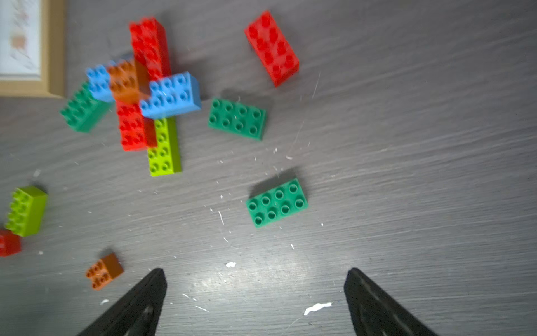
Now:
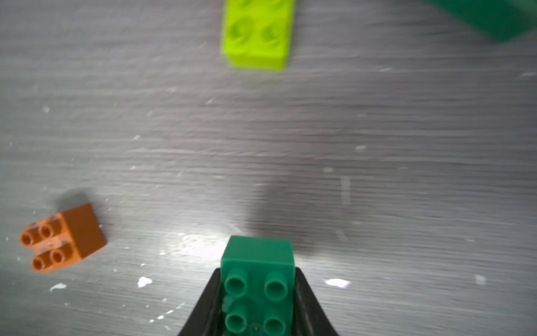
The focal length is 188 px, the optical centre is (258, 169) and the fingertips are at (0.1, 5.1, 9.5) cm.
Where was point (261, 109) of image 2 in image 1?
[177, 190]
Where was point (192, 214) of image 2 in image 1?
[159, 245]
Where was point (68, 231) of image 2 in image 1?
[105, 267]
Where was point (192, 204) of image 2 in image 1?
[158, 241]
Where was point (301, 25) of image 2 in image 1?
[183, 152]
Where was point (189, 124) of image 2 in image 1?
[150, 204]
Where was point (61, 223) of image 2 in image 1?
[102, 263]
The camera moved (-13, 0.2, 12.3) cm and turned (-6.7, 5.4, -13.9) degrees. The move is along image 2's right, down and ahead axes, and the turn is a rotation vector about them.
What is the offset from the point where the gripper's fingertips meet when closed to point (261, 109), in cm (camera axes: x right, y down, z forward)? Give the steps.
In image 1: (177, 190)
Lens distortion: small
Without the rotation = (177, 190) rotated by (6.7, -5.4, 13.9) degrees = (155, 145)
Shift in x = 155 - 261 = -106 px
Pixels from centre = 155 - 258 = -103 px
Depth = (focal length * move right - pixels from centre * move ahead) / shift = (188 * (-13) - (-103) * 12.3) / (-106) = (-2444 - (-1266.9)) / (-106) = -1177.1 / (-106) = 11.1 cm
Right of the camera ≈ 0.1 cm
Down from the camera ≈ -3.3 cm
From the fingertips = (right, down, depth) - fingertips = (0.1, -3.3, 11.1) - (0.1, 5.1, 9.5) = (0.0, -8.4, 1.6) cm
Between the fingers? no
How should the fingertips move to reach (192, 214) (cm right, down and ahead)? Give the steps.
In image 1: (159, 245)
Lens distortion: small
Without the rotation = (159, 245) rotated by (6.7, -5.4, 13.9) degrees = (126, 196)
Shift in x = 126 - 192 = -66 px
Pixels from centre = 126 - 258 = -132 px
Depth = (focal length * move right - pixels from centre * move ahead) / shift = (188 * (-13) - (-132) * 12.3) / (-66) = (-2444 - (-1623.6)) / (-66) = -820.4 / (-66) = 12.4 cm
Right of the camera ≈ -4.4 cm
Down from the camera ≈ 2.7 cm
From the fingertips = (right, down, depth) - fingertips = (-4.4, 2.7, 12.4) - (0.1, 5.1, 9.5) = (-4.5, -2.4, 2.9) cm
Between the fingers? no
